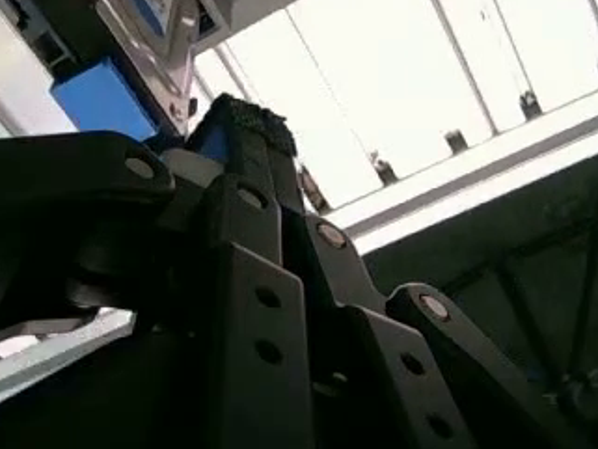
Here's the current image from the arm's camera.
(1) Work out how far the point at (x=360, y=204) is from the camera's viewpoint. Reply in plain English.
Solution: The depth of the point at (x=360, y=204) is 422 millimetres.
(2) Work out how far the point at (x=77, y=341) is from the camera's viewpoint. Reply in plain English.
Solution: The depth of the point at (x=77, y=341) is 467 millimetres.
(3) Work out how far the point at (x=433, y=366) is from the camera's viewpoint. Reply in plain English.
Solution: The depth of the point at (x=433, y=366) is 100 millimetres.
(4) Work out how far the point at (x=84, y=239) is from the camera's viewpoint. Reply in plain English.
Solution: The depth of the point at (x=84, y=239) is 103 millimetres.
